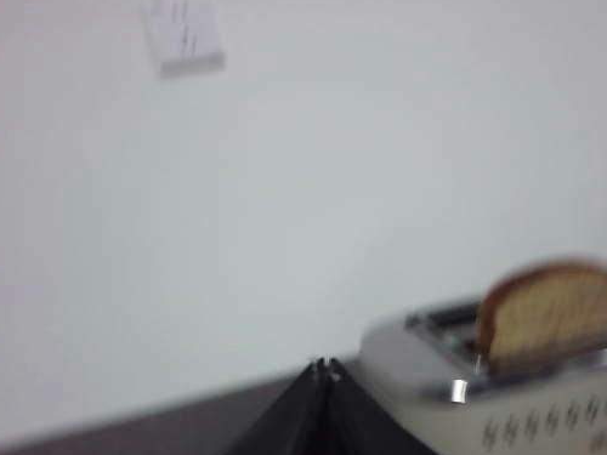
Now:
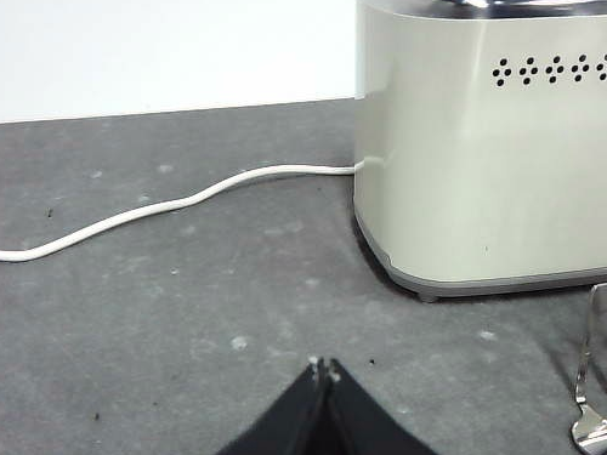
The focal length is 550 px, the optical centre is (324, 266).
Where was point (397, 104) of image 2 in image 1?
hidden
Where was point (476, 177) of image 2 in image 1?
out of view
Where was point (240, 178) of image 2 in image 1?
out of view
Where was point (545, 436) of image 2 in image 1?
out of view
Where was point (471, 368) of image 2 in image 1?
out of view
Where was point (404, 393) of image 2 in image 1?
out of view
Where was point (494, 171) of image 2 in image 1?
out of view
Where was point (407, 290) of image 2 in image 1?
out of view
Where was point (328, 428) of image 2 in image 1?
on the gripper
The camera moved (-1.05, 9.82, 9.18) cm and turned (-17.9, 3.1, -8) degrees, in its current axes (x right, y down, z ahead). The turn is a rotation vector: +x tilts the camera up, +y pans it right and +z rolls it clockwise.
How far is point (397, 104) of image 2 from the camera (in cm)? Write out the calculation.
Same point in image 1: hidden, so can't triangulate
Estimated depth ≈ 29.9 cm
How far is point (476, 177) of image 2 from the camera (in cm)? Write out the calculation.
Same point in image 1: out of view, so can't triangulate
Estimated depth ≈ 29.8 cm
